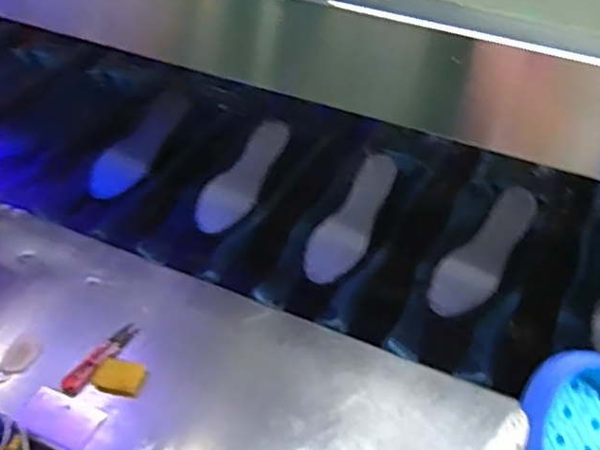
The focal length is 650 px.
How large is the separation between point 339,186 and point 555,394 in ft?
1.969

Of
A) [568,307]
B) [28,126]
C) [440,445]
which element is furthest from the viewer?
[28,126]

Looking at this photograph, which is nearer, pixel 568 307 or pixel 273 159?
pixel 568 307

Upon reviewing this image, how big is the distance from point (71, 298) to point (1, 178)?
36.9 centimetres

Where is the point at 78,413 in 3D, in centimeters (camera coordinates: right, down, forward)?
(-22.9, 19.8, 74.7)

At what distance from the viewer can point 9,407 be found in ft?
2.510

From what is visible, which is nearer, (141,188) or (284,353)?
(284,353)

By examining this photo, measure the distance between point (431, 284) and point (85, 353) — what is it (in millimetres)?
421

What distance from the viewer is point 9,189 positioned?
1.122m

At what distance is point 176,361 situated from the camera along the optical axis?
0.781 meters

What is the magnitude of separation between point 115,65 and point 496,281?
0.924 m

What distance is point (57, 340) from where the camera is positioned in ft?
2.686

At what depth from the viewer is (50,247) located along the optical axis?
940mm

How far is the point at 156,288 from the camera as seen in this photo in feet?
2.801

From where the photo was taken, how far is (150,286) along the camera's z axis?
0.859 m

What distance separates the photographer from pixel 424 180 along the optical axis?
1.053 meters

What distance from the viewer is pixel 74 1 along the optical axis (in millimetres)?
620

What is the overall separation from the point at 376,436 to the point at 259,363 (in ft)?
0.522

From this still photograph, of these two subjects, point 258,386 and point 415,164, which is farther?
point 415,164

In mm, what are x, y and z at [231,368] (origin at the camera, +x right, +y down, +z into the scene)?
(-73, 161, 770)

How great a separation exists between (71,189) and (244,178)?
11.46 inches

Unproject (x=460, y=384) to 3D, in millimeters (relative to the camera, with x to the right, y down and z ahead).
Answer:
(183, 180, 730)

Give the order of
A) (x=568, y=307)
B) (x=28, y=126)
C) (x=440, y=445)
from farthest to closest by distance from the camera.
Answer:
(x=28, y=126), (x=568, y=307), (x=440, y=445)
